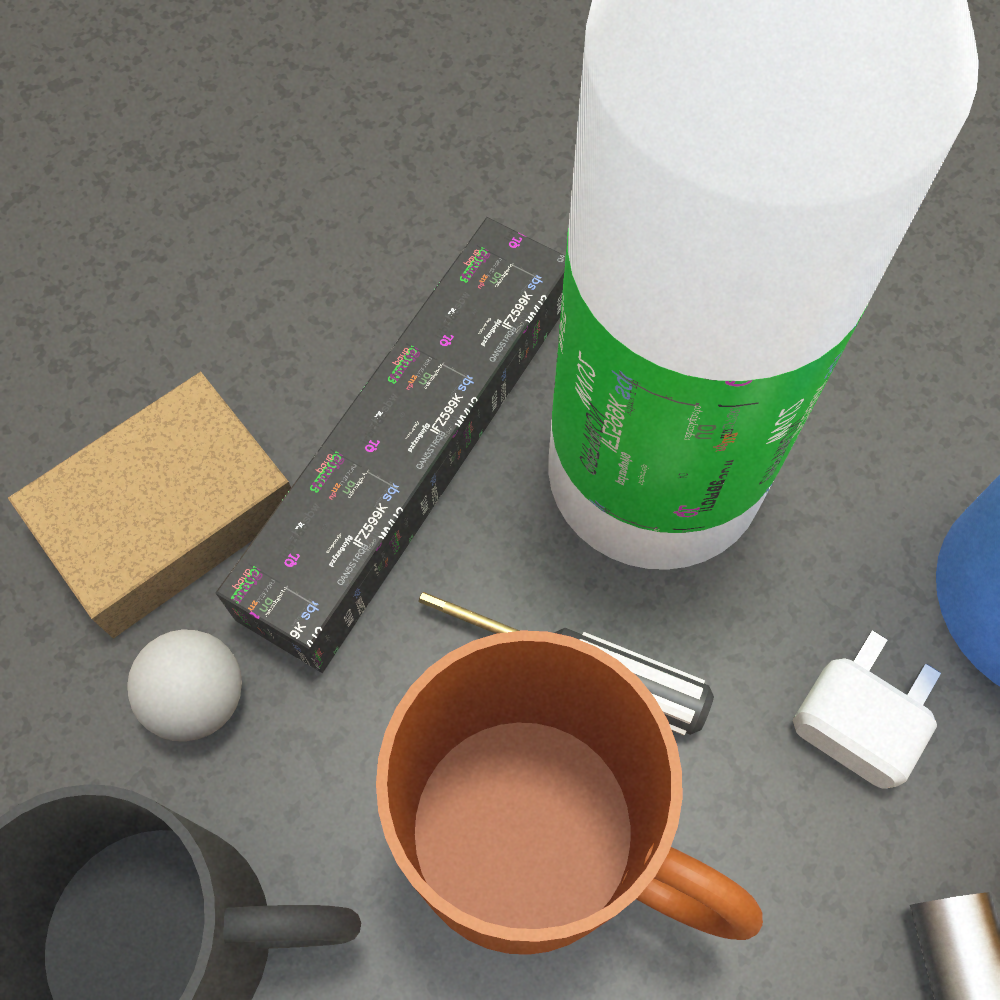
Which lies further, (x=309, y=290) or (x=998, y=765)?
(x=309, y=290)

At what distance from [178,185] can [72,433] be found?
12.8 cm

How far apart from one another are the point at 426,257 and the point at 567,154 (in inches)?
3.32

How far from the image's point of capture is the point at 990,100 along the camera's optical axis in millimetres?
553

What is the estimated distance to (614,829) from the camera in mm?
422

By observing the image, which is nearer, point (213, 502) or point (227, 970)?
point (227, 970)

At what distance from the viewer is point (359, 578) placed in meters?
0.43

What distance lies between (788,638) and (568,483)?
0.10 m

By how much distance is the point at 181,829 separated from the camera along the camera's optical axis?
0.34m

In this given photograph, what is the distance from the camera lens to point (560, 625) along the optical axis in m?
0.46

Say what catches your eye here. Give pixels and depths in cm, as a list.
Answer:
- mug (136, 904): 41.3 cm

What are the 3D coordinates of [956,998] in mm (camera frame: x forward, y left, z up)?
(384, -148, -162)

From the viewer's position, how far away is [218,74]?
1.836 feet

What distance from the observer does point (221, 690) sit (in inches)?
16.31

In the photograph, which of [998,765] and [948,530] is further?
[948,530]

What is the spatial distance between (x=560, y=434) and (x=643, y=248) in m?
0.14

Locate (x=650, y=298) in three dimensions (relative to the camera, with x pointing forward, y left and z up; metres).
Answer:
(0.298, -0.038, 0.051)

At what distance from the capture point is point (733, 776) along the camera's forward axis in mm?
433
